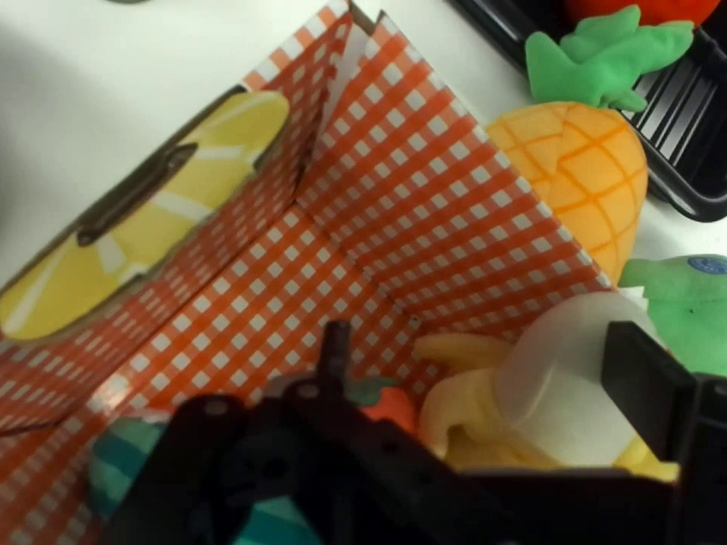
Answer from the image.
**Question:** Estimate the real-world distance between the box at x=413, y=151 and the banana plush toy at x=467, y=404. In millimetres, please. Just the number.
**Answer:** 88

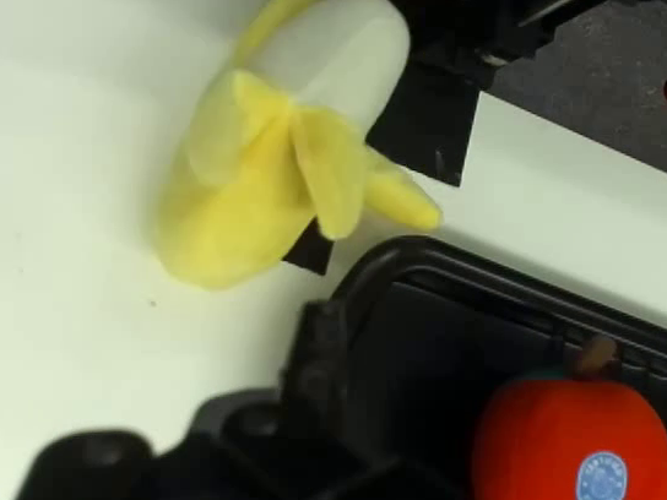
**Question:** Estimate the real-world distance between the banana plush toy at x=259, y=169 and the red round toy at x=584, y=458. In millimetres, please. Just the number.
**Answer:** 157

